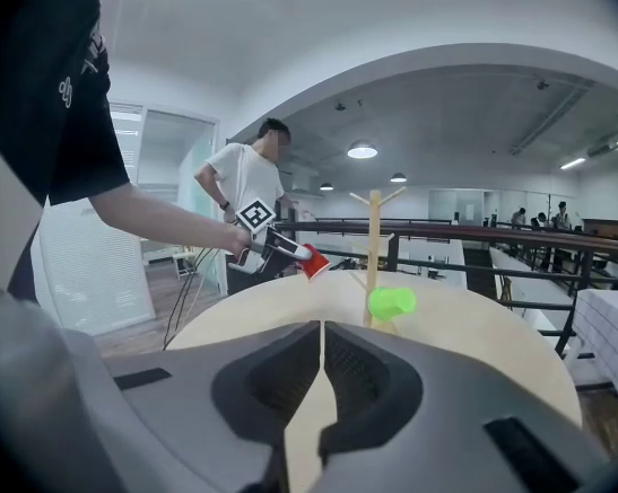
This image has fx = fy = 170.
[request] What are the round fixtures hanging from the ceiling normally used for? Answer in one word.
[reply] Lighting
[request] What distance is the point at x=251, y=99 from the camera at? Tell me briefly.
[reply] Maybe 1581 mm.
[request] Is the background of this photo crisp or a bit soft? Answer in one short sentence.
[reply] The background looks a bit soft, with little fine detail.
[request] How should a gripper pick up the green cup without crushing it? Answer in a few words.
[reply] Grip it gently by the sides
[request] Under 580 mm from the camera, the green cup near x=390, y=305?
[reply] yes
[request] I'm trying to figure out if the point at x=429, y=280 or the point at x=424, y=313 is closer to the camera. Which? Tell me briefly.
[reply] The point at x=424, y=313, it seems.
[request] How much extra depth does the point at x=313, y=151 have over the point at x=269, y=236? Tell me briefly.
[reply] 4358 mm more distance.
